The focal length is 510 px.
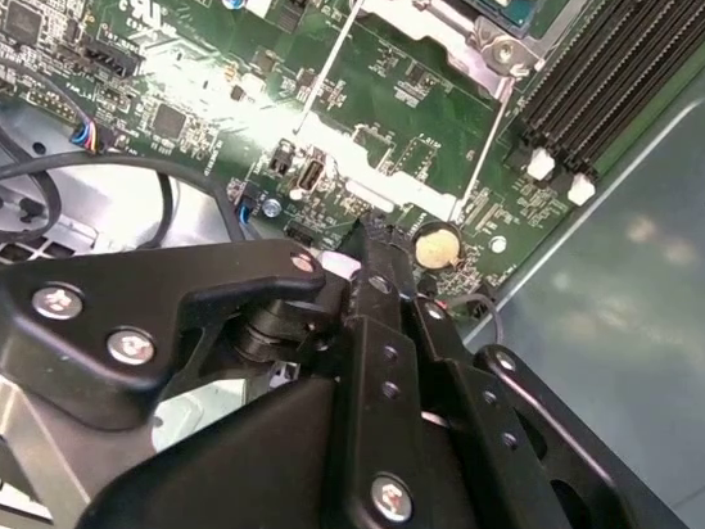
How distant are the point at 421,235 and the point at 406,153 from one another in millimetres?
36

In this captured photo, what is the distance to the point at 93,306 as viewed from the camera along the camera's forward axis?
0.071 meters

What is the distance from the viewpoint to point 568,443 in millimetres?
100

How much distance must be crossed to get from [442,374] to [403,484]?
0.039 m

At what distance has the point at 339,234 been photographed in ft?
0.746

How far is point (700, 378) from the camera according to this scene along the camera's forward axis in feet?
0.666

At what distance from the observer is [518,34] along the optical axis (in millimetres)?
178

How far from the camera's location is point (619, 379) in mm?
209

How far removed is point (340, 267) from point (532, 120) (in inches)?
4.27

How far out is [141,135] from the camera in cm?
20.3

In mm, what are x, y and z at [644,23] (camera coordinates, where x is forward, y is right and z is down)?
(179, 101, -83)

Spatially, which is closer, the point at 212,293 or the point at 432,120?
the point at 212,293

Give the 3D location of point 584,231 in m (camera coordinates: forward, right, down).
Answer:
(0.211, 0.095, -0.013)

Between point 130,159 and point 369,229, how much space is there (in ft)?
0.353

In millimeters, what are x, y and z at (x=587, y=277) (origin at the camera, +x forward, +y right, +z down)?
(198, 91, 5)

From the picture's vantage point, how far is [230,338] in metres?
0.108

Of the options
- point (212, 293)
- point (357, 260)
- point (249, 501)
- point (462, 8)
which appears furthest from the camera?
point (462, 8)

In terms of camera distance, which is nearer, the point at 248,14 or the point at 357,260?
the point at 357,260

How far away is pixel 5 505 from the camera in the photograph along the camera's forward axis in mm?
203

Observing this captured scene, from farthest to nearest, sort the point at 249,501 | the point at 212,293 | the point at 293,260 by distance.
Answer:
the point at 293,260
the point at 212,293
the point at 249,501

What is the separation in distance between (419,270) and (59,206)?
6.22 inches

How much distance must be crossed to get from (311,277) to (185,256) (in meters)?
0.029

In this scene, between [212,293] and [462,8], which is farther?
[462,8]
